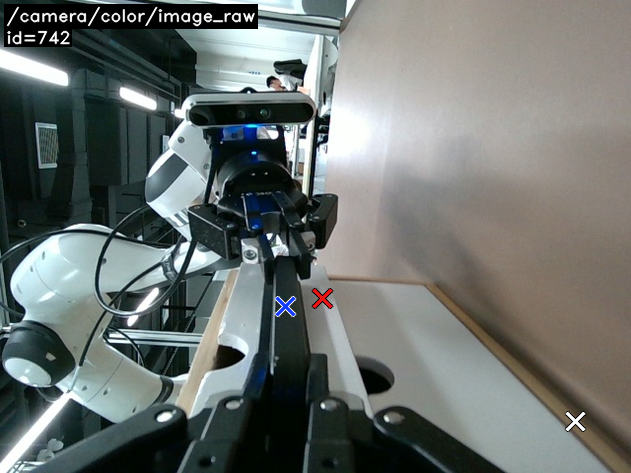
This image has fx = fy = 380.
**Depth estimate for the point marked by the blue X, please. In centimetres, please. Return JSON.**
{"result_cm": 18.4}

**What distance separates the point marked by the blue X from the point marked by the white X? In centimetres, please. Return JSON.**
{"result_cm": 14.7}

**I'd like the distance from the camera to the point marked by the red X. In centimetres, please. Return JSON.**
{"result_cm": 26.9}

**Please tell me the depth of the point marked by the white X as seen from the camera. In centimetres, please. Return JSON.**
{"result_cm": 17.8}

